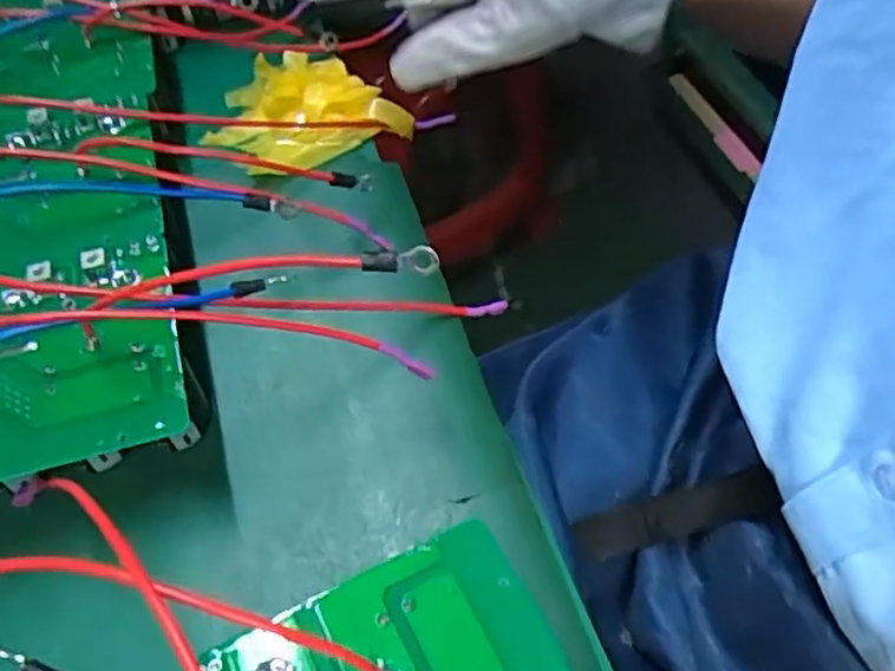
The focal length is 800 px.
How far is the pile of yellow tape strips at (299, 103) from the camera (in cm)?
49.7
